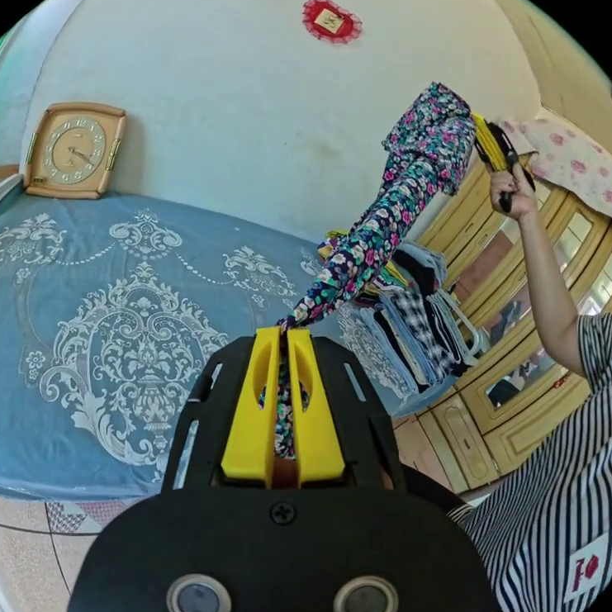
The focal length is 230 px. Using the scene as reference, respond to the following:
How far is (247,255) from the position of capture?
0.82 m

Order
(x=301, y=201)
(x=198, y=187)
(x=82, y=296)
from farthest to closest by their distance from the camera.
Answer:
(x=301, y=201), (x=198, y=187), (x=82, y=296)

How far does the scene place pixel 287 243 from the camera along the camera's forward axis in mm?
1121

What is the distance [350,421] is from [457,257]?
179.1 centimetres

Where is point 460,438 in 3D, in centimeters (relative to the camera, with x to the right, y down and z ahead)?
(120.7, 94.8, 134.4)

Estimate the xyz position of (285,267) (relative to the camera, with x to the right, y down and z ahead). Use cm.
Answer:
(-8.1, -15.7, 92.0)

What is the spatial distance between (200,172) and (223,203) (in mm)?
182

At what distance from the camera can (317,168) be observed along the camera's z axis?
105.0cm

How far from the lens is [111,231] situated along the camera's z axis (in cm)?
52.1

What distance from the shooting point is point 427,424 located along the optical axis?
5.016ft

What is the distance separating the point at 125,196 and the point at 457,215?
6.482 feet

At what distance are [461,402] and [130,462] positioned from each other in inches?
72.57

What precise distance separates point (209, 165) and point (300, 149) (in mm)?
410

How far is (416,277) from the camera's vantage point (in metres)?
1.29

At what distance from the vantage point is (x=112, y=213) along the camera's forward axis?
0.57 metres

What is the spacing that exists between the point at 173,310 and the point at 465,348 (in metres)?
1.23

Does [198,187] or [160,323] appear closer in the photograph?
[160,323]

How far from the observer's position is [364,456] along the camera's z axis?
6.1 centimetres

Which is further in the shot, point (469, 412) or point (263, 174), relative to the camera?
point (469, 412)

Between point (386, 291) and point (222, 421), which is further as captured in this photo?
point (386, 291)

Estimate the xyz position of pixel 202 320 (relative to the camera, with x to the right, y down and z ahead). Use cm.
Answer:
(-23.6, 2.8, 49.4)

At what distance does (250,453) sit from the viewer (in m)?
0.06

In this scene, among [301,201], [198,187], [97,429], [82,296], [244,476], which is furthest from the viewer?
[301,201]
